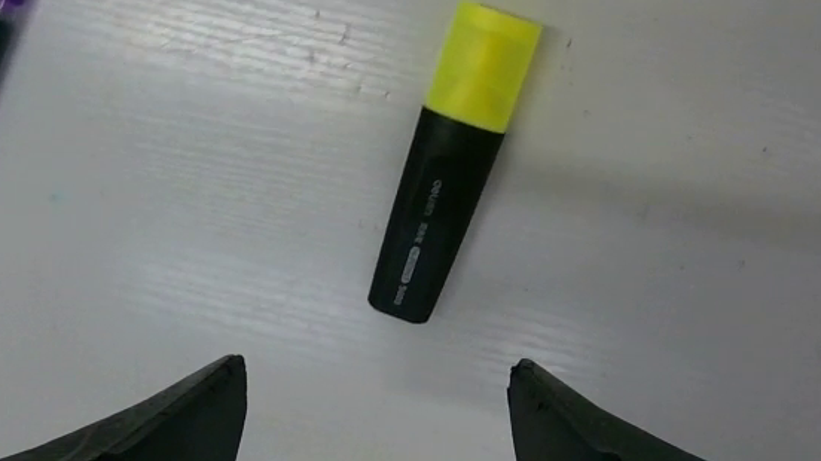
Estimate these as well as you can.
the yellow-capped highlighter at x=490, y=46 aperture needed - 2.6 centimeters
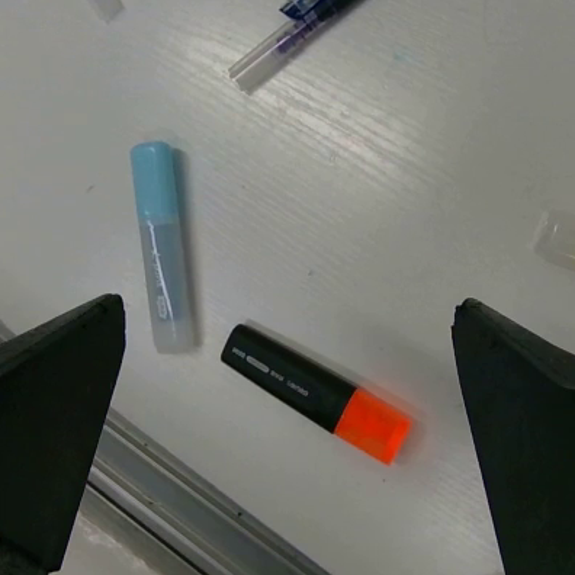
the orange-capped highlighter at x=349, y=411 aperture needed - 2.6 centimeters
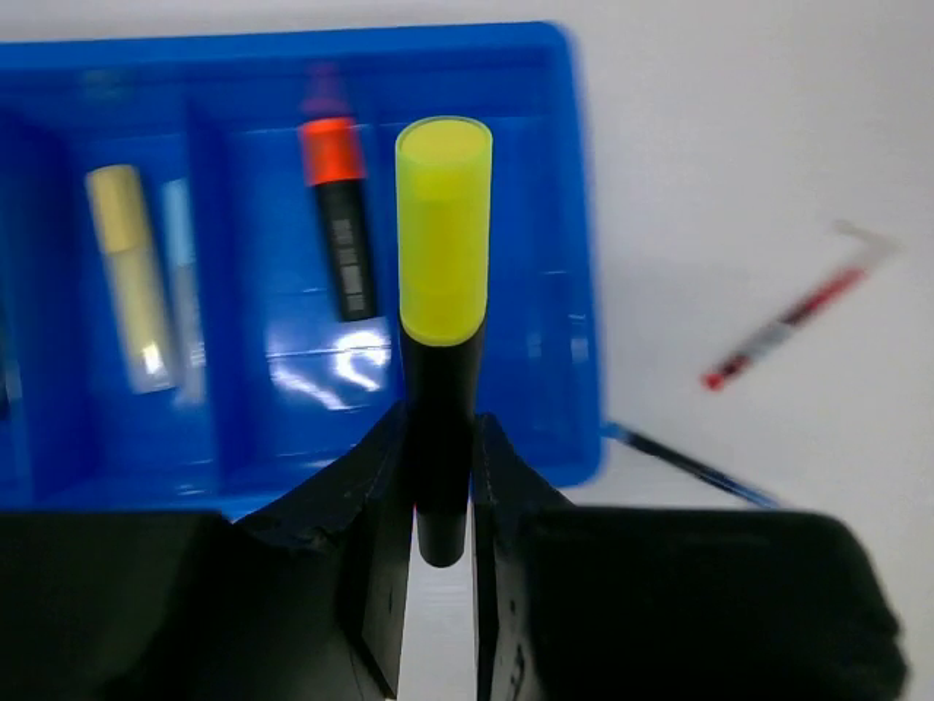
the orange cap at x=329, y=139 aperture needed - 2.9 centimeters
